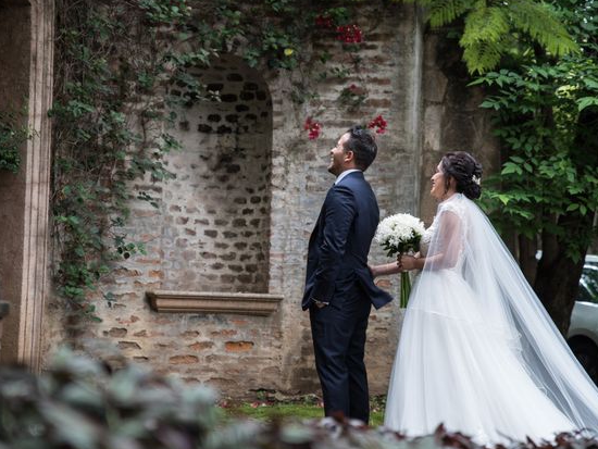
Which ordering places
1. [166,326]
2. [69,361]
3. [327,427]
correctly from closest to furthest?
1. [69,361]
2. [327,427]
3. [166,326]

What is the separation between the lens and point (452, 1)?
547cm

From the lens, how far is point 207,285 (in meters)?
9.04

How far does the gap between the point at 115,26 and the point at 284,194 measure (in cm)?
209

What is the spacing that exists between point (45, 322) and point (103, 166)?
1.40m

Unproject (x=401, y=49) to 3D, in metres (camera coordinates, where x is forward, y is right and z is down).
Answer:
(8.68, 0.95, -1.61)

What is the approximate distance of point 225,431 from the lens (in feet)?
6.88

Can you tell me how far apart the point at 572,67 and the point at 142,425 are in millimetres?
7054

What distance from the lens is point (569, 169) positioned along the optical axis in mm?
8281

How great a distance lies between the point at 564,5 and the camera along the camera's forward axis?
8.60 meters

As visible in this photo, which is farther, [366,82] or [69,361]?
[366,82]

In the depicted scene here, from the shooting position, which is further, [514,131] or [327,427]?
[514,131]

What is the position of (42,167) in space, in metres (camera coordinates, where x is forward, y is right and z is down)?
(7.64, -2.08, -0.46)

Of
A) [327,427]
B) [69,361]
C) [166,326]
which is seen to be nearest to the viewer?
[69,361]

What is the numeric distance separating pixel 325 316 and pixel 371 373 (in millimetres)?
2739

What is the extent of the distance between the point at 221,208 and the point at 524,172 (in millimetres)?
2893

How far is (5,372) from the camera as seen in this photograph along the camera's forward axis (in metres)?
2.07

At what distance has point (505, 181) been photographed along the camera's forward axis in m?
8.83

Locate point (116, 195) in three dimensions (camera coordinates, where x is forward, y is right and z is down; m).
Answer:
(8.10, -1.57, -0.25)

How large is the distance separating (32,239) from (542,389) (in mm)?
4133

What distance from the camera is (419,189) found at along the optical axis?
8.84m

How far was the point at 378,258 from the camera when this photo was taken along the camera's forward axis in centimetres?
863

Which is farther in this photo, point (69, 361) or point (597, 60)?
point (597, 60)
